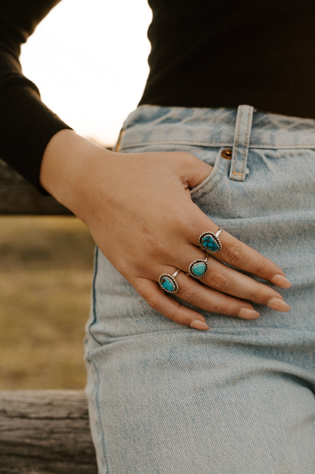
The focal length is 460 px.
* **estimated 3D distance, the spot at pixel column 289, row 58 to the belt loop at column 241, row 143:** 6.5 cm
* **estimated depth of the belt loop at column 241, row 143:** 31.8 cm
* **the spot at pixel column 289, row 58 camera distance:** 31.4 cm
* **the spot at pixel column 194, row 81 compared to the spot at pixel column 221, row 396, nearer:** The spot at pixel column 221, row 396
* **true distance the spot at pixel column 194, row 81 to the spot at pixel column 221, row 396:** 21.6 cm
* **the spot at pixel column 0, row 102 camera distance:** 35.3 cm
